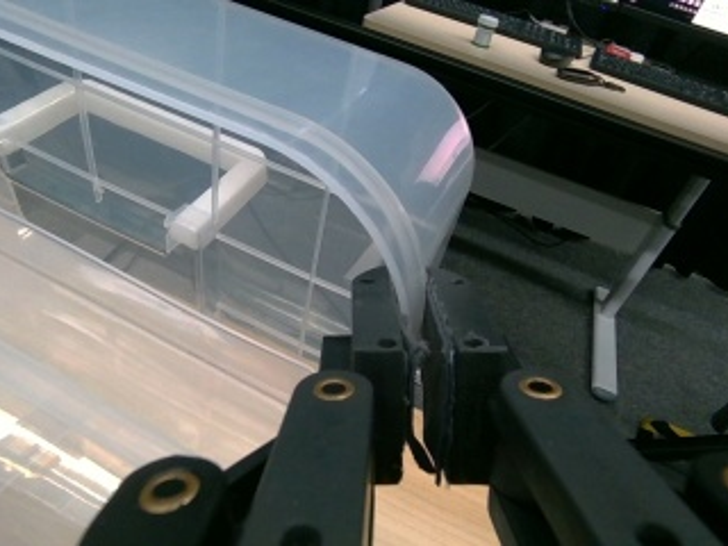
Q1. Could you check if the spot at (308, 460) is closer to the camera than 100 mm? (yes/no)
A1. yes

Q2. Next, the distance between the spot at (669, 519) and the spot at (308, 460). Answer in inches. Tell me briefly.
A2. distance from the spot at (669, 519) to the spot at (308, 460) is roughly 1.5 in

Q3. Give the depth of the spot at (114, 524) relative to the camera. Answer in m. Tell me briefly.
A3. In camera coordinates, the spot at (114, 524) has a depth of 0.051 m.

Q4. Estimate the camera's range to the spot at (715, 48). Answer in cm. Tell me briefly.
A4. Seen from the camera, the spot at (715, 48) lies at a depth of 122.2 cm.

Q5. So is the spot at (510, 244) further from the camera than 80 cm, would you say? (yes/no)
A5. yes

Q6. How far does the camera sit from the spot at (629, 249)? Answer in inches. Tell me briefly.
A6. The z-distance from the camera to the spot at (629, 249) is 59.5 in.

